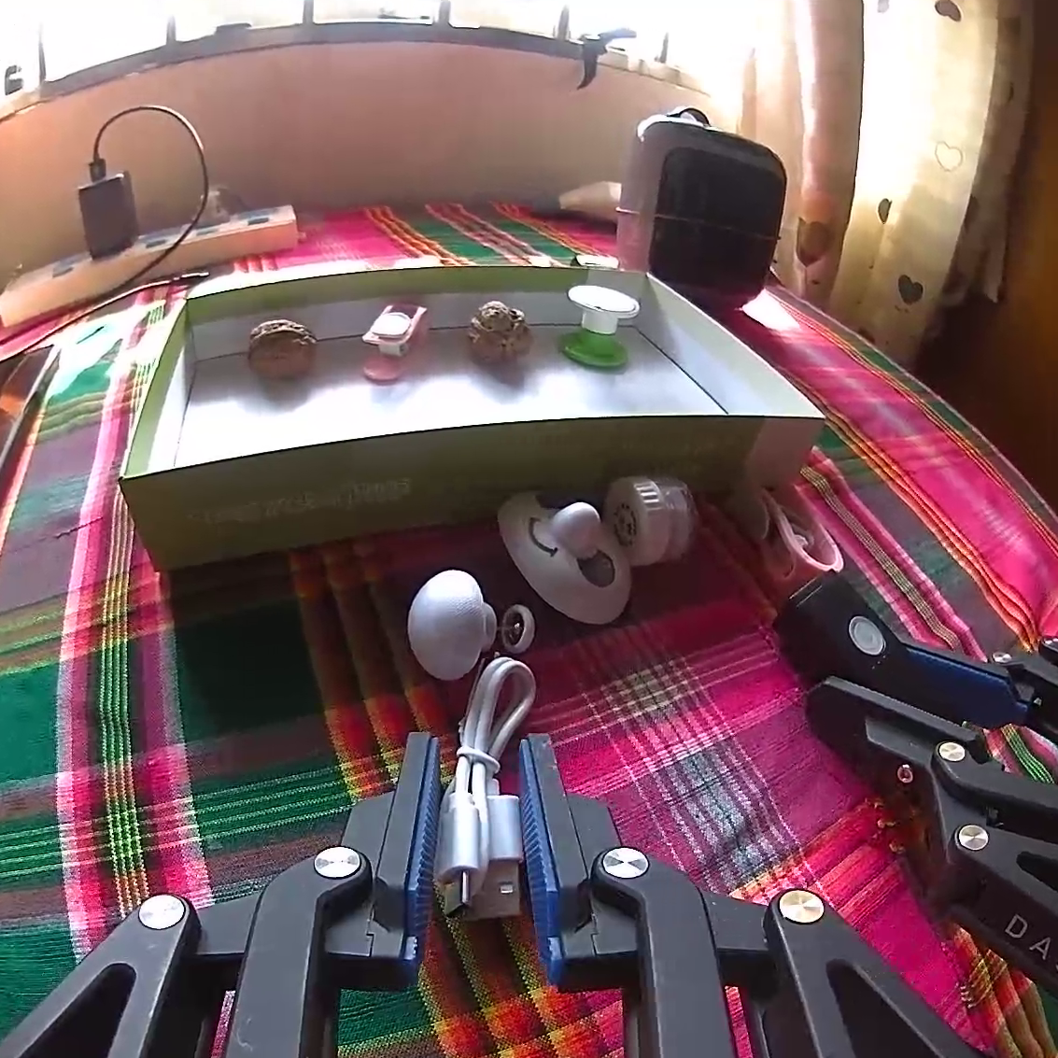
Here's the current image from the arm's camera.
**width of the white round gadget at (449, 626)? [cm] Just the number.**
2.1

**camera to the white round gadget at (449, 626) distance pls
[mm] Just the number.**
129

